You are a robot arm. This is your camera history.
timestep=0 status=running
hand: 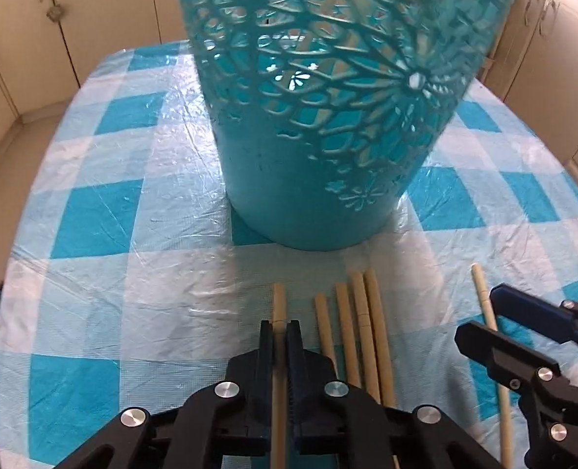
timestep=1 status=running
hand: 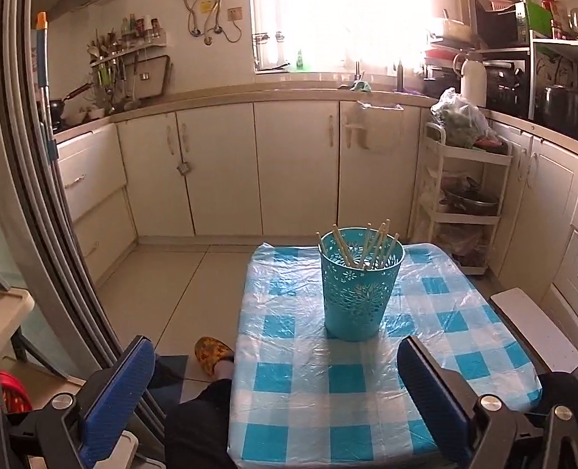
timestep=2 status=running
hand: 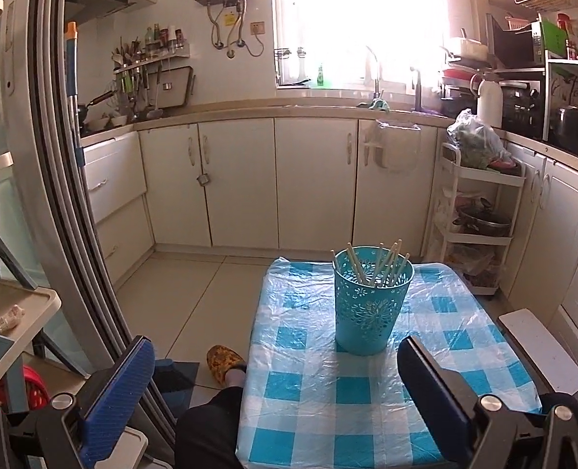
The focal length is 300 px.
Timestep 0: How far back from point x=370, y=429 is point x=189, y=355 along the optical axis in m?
0.057 m
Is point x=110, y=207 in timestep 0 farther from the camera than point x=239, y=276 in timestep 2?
no
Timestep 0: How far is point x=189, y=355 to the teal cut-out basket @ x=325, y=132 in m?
0.103 m
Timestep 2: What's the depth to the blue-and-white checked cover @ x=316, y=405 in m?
0.396 m
